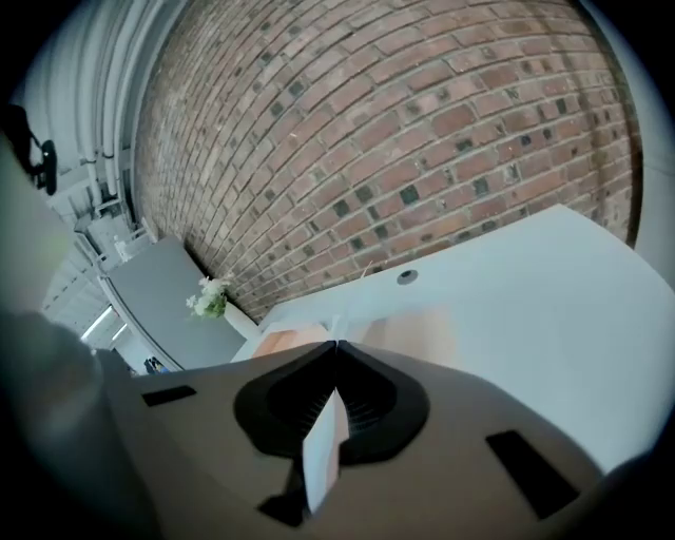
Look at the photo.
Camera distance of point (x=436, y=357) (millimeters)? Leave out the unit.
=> 203
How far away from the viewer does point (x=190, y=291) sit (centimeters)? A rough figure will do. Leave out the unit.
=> 77
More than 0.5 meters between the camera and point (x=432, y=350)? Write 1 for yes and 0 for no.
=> 0
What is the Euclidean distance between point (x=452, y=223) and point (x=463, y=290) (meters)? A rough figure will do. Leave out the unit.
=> 0.20
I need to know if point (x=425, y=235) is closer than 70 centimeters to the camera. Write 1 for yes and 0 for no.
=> 1
